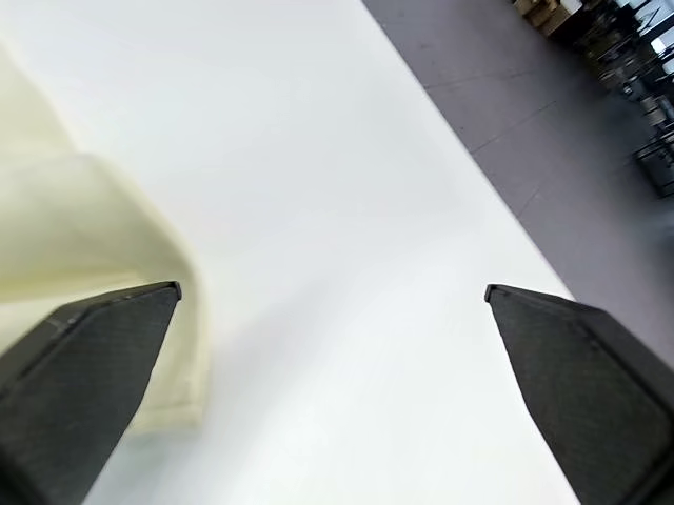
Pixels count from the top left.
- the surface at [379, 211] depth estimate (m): 0.20
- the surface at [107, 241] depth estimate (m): 0.11
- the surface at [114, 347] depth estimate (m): 0.07
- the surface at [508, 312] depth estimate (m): 0.09
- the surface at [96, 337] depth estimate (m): 0.06
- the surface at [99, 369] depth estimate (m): 0.07
